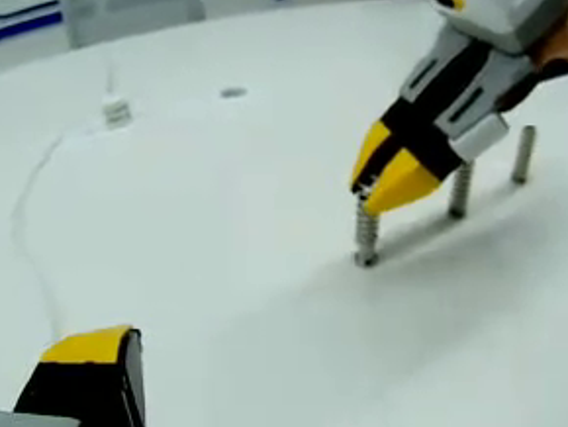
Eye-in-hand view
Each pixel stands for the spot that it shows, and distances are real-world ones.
the spot at pixel (496, 333) distance from the spot at pixel (51, 38):
227.7 centimeters
the spot at pixel (512, 228)–the spot at pixel (159, 288) distance:
27.7 centimeters
closer: the spot at pixel (455, 398) or the spot at pixel (159, 288):
the spot at pixel (455, 398)
the spot at pixel (51, 38) z-depth:
179.2 centimeters
the spot at pixel (455, 398) → the spot at pixel (198, 412) length:
14.0 centimeters
camera range to the spot at pixel (512, 228):
30.1 centimeters
measured depth of the spot at pixel (198, 412):
21.4 centimeters
lens-to-spot at pixel (416, 94) distance:
24.2 centimeters
